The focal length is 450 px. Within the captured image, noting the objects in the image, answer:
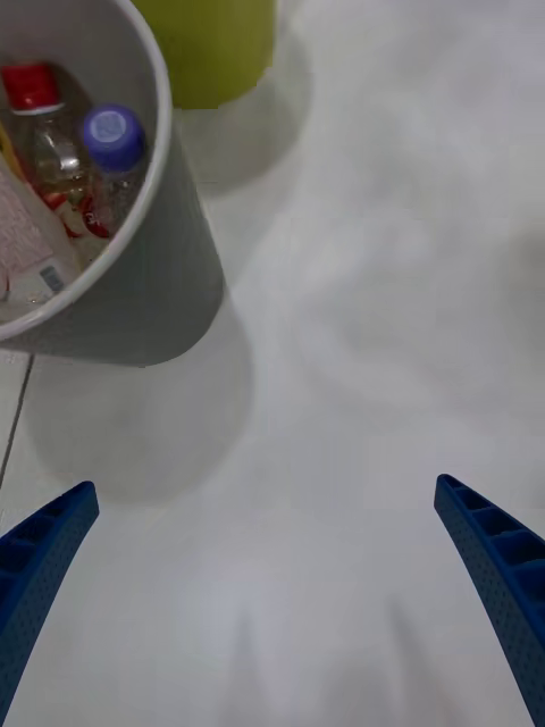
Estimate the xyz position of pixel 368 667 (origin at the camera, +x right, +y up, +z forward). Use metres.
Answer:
(0.080, -0.247, 0.363)

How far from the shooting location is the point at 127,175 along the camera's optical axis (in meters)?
0.240

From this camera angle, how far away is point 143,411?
0.416m

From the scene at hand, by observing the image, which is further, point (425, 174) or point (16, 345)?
point (425, 174)

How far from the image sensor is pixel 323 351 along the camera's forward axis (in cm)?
40.5

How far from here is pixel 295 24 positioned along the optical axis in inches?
17.98

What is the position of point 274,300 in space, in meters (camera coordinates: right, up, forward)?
(0.003, 0.061, 0.417)

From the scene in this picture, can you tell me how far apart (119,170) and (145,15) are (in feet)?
0.662

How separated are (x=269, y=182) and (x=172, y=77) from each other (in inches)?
5.15

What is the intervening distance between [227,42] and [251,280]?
0.206 m

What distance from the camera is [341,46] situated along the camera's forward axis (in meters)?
0.447

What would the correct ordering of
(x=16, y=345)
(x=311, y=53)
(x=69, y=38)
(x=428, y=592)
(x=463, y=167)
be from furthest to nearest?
(x=311, y=53) → (x=463, y=167) → (x=428, y=592) → (x=69, y=38) → (x=16, y=345)

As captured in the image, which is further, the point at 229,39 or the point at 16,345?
the point at 229,39

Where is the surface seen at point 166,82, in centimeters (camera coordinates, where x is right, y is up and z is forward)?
(-4.8, 13.1, 20.4)

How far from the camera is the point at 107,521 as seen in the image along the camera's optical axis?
405 mm

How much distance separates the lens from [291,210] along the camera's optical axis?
0.429m

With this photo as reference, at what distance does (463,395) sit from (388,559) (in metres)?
0.153

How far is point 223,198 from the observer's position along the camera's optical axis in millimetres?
440

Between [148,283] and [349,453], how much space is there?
233mm

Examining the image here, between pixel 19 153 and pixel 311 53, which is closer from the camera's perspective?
pixel 19 153

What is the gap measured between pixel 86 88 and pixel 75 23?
0.133 feet

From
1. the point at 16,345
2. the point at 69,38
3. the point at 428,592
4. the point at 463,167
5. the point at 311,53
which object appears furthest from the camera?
the point at 311,53

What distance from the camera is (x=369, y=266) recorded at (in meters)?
0.411
